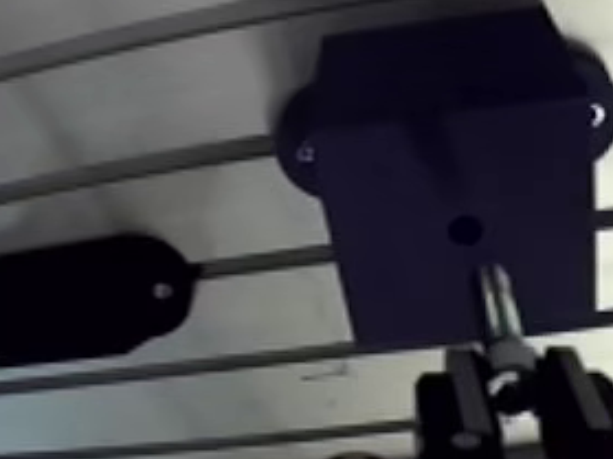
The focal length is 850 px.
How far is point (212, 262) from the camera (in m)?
0.33
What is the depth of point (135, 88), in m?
0.28
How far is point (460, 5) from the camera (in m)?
0.26
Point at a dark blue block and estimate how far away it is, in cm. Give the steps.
Position in the image: (458, 174)
Endpoints: (316, 198), (597, 162)
Apparent span = sqrt((597 - 316)^2 + (198 - 162)^2) = 283 px
True span: about 7.6 cm
Depth = focal length * true span / apparent span = 850 * 7.6 / 283 = 22.8 cm
